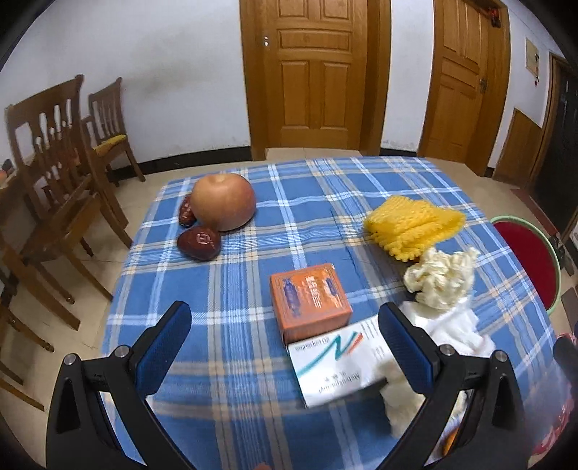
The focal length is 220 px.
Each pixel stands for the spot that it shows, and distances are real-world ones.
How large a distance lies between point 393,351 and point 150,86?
6.045 feet

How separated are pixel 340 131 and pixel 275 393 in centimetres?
186.1

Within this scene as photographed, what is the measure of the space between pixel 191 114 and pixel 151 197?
66.8 centimetres

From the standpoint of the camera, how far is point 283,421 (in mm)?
119

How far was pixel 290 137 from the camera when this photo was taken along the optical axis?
1.694m

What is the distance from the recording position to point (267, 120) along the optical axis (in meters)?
1.601

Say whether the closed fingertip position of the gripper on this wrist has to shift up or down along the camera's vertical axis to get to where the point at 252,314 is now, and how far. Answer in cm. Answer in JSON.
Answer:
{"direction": "down", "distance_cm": 3.1}

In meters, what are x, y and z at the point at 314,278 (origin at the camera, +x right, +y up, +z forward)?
(0.020, -0.028, 0.156)

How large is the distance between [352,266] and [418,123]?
173.6 cm

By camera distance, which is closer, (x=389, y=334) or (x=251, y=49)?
(x=389, y=334)

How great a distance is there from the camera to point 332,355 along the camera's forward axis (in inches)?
5.42

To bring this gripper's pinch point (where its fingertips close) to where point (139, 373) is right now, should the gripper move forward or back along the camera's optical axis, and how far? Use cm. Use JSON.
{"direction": "back", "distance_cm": 7.8}

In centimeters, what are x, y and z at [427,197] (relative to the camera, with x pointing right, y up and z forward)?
(22.2, 6.5, 29.6)

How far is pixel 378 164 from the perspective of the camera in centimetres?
36.9

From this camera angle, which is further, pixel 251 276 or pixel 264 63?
pixel 264 63

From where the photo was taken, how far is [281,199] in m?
0.300

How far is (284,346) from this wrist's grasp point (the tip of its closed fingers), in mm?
61

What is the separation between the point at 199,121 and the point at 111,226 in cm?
97.2

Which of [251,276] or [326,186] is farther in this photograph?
[326,186]

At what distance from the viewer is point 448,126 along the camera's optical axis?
1.490 m

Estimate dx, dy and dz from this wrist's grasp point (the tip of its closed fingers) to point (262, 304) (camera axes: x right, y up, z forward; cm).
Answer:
(-2.2, -2.3, 6.2)

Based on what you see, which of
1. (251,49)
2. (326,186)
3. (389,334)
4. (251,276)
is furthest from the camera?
(251,49)

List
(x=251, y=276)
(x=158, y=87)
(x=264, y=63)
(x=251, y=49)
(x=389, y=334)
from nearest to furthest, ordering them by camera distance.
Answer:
(x=389, y=334) → (x=251, y=276) → (x=251, y=49) → (x=158, y=87) → (x=264, y=63)

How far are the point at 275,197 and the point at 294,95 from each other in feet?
5.107

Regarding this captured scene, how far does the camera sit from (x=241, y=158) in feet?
5.250

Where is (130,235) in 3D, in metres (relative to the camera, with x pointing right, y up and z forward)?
(-0.936, 0.024, 1.097)

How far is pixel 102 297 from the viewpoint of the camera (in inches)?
31.07
